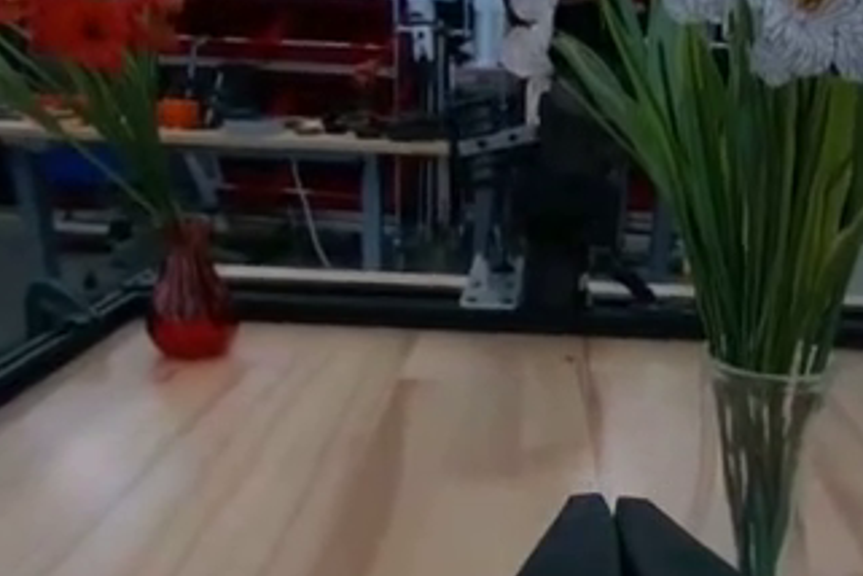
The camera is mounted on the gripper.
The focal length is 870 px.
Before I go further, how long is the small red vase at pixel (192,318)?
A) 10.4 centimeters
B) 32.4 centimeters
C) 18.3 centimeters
A)
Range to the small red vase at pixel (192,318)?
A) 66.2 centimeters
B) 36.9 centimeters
A)
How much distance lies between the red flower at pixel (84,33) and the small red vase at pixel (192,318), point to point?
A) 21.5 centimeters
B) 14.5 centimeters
A)
